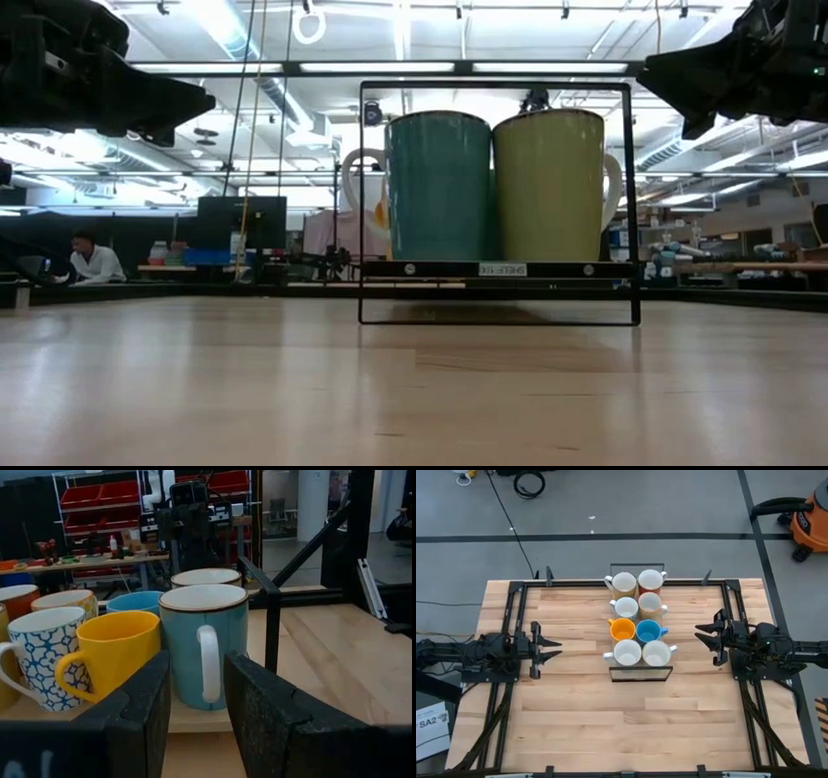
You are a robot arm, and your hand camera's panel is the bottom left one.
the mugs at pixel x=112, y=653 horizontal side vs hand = Left.
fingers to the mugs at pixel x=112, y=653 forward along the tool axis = 15.6 cm.
